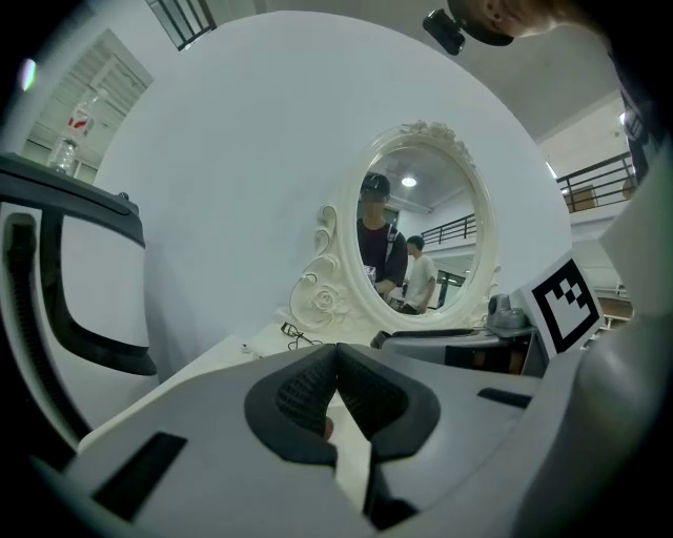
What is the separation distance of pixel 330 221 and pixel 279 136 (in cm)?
34.7

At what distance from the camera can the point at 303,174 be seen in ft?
1.356

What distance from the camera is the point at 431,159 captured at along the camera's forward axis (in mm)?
443

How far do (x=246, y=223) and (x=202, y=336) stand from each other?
0.401 m

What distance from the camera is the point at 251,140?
405 mm

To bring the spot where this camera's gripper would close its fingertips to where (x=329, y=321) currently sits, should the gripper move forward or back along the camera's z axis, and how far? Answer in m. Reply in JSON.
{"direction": "forward", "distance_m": 0.279}

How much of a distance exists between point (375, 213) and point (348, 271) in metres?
0.188

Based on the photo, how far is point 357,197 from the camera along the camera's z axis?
39.9cm

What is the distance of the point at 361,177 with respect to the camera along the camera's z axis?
1.315 ft

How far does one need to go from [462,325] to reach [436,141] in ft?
2.042

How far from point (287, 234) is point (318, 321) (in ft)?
0.795

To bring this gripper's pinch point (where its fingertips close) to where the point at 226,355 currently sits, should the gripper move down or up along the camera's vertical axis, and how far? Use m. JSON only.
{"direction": "down", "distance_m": 0.158}

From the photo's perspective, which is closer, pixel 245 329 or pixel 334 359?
pixel 334 359

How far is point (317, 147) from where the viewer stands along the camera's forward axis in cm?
41.1

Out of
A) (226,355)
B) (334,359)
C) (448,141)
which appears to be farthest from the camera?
(448,141)

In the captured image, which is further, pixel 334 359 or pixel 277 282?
pixel 277 282

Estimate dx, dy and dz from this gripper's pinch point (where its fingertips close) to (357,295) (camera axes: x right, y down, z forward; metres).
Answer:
(0.045, 0.017, 0.276)

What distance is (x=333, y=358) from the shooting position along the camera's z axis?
100 mm

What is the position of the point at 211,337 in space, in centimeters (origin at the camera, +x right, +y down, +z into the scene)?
(-39.6, 22.7, 41.2)

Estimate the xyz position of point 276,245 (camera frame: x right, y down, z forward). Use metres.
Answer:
(-0.162, -0.060, 0.418)

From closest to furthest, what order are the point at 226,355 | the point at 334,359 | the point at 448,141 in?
the point at 334,359 → the point at 226,355 → the point at 448,141

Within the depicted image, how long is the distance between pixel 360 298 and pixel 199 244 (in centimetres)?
50.8

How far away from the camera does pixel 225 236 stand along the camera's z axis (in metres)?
0.410

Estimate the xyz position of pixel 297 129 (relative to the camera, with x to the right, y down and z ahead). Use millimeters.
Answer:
(-122, -440, 407)

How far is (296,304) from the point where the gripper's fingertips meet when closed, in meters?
0.295

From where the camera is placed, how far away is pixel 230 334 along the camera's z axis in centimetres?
41.2
